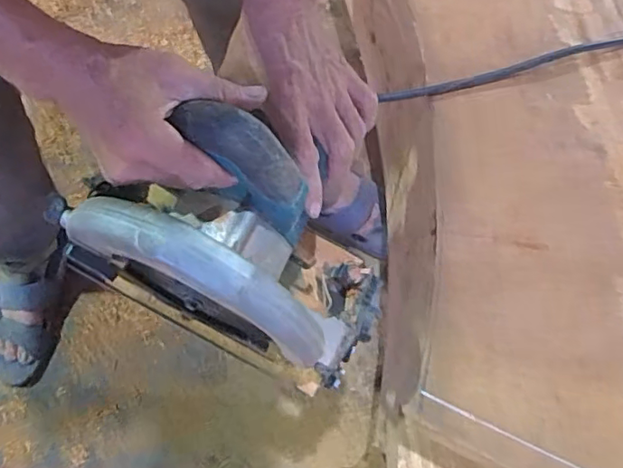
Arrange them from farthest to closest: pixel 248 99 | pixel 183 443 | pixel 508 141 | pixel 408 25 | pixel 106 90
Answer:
pixel 183 443 > pixel 408 25 > pixel 508 141 > pixel 248 99 > pixel 106 90

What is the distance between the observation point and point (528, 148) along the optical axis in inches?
22.74

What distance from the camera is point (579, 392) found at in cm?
47.9

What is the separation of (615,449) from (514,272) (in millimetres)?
152

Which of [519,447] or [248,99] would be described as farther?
[519,447]

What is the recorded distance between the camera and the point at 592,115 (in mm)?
591

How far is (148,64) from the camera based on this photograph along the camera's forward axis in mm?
335

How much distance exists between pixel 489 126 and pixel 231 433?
51.0 cm

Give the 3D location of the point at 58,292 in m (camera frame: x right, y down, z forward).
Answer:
(-0.385, 0.088, 0.814)

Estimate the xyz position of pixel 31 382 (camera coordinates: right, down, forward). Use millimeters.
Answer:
(-406, 213, 777)

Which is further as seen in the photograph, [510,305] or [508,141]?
[508,141]

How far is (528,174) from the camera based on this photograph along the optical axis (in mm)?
567

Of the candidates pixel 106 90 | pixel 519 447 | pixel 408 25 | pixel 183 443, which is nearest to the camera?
pixel 106 90

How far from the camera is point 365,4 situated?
835 mm

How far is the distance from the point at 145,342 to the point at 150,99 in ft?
1.820

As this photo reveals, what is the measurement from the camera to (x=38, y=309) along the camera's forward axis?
2.607ft

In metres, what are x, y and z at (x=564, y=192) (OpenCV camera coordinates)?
(0.238, -0.041, 0.559)

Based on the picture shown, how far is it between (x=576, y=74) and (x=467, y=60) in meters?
0.111

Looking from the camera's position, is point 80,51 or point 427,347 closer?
point 80,51

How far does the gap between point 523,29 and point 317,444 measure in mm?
570

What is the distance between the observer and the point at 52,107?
0.953 meters

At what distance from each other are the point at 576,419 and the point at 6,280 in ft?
2.391

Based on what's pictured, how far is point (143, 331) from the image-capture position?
81.5 cm
